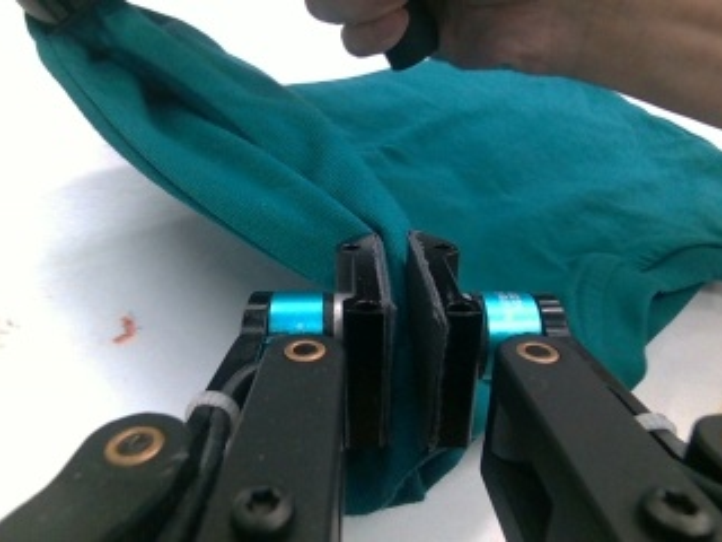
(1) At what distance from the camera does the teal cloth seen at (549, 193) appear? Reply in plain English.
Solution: From the viewpoint of this photo, the teal cloth seen at (549, 193) is 25.6 centimetres away.
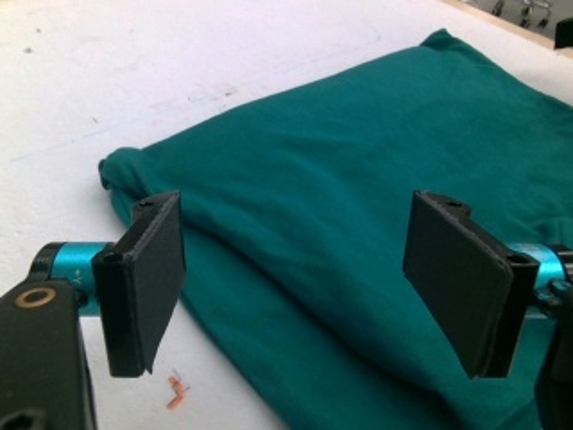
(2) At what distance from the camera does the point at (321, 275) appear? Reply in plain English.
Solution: From the viewpoint of this photo, the point at (321, 275) is 16.9 centimetres away.
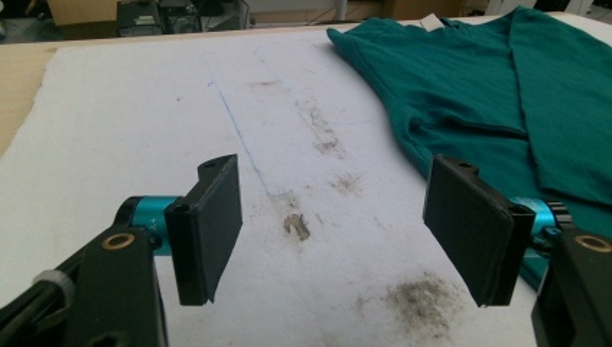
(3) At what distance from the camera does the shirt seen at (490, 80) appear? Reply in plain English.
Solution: From the viewpoint of this photo, the shirt seen at (490, 80) is 29.7 centimetres away.
